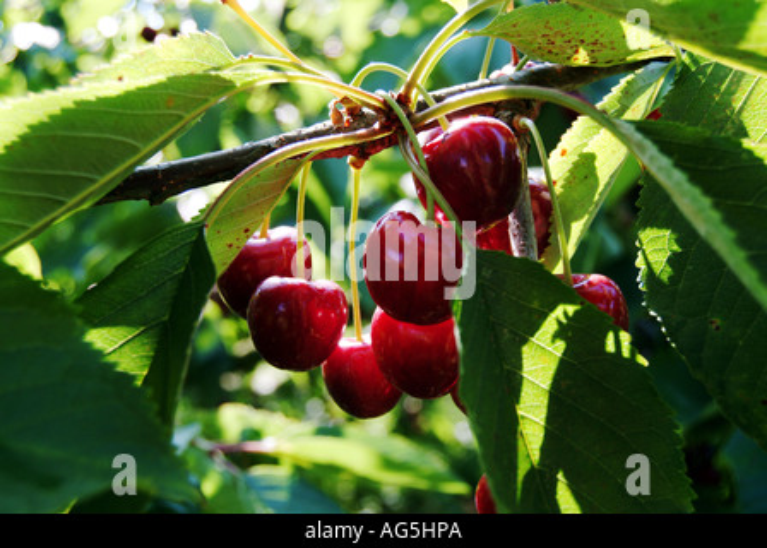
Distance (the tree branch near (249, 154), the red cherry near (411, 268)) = 4.8cm.
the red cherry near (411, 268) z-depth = 23.1cm.
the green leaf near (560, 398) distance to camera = 21.6cm.
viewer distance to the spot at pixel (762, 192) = 20.2cm.
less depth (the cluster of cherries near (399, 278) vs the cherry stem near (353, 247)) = The cluster of cherries.
